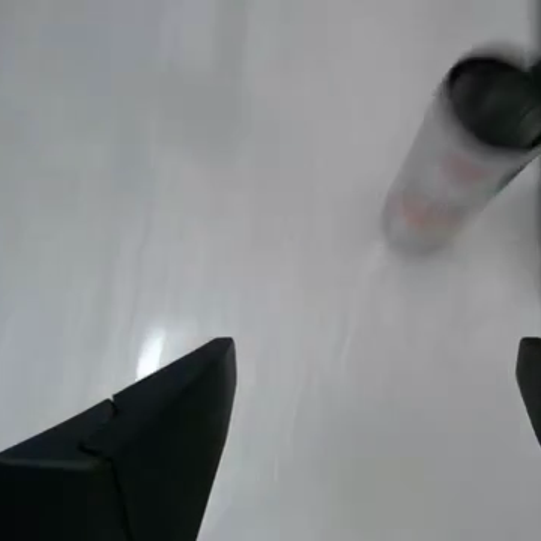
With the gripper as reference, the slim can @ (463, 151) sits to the right.
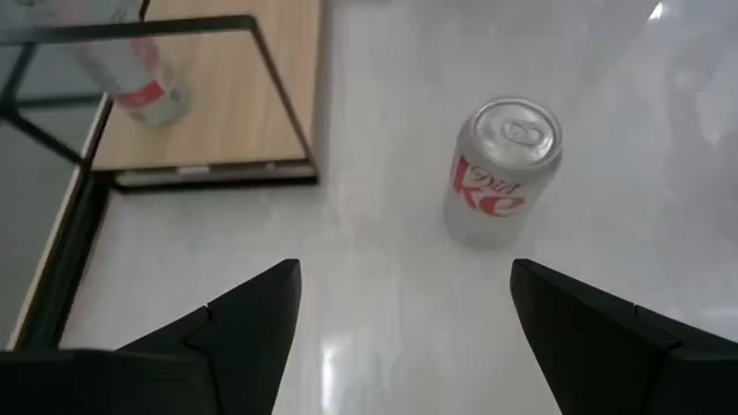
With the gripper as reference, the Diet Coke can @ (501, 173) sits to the right.
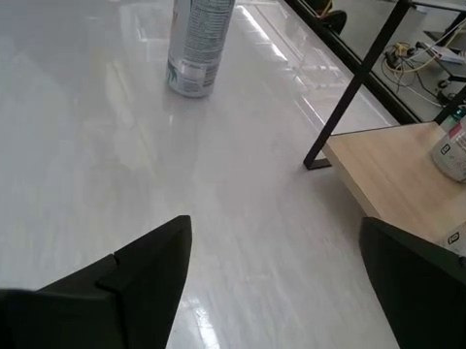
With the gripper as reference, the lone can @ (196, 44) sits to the left.
